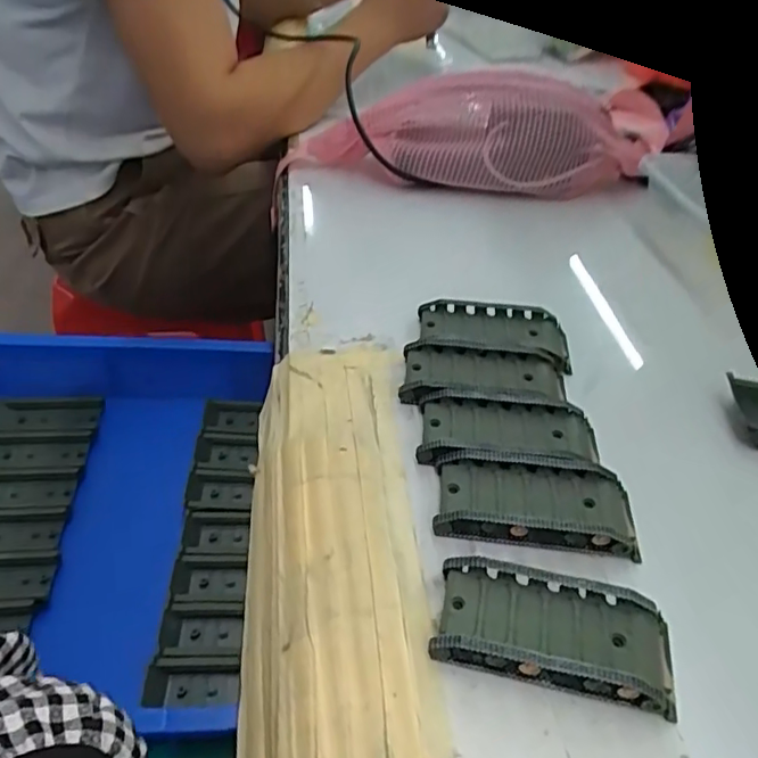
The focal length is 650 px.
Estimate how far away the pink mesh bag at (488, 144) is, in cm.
56.5
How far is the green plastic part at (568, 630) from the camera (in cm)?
26.9
